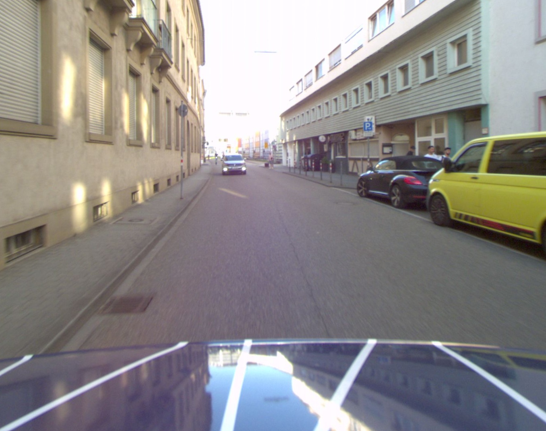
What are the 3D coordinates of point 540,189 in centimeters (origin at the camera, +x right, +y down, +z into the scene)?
(376, -42, 547)

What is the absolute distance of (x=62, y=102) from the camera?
5.71 m

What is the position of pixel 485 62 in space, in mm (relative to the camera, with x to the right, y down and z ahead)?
(6483, -4746, 11114)

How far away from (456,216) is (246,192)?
9251 millimetres

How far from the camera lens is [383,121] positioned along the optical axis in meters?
18.3

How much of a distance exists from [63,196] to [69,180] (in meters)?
0.34

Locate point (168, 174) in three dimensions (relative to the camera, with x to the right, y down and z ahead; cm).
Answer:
(-462, -184, 1559)

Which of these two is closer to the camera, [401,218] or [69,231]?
[69,231]

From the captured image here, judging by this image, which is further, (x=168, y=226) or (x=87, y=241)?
(x=168, y=226)

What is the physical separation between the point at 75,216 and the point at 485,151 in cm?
738

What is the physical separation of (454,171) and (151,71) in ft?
31.4

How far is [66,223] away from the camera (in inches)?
241

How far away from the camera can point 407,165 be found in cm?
1049

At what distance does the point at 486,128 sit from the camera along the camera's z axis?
1164 centimetres

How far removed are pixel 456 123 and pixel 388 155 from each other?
20.2ft

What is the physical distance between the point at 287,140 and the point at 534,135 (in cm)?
3389

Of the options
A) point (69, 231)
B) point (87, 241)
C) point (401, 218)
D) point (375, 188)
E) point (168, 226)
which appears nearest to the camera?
point (69, 231)

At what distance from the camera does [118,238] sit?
6970 millimetres

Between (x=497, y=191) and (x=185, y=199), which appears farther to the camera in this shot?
(x=185, y=199)

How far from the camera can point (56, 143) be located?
5649 millimetres

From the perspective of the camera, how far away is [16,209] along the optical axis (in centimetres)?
474

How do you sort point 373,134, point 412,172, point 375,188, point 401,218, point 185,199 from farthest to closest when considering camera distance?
1. point 373,134
2. point 185,199
3. point 375,188
4. point 412,172
5. point 401,218

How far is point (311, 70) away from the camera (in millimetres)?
31658
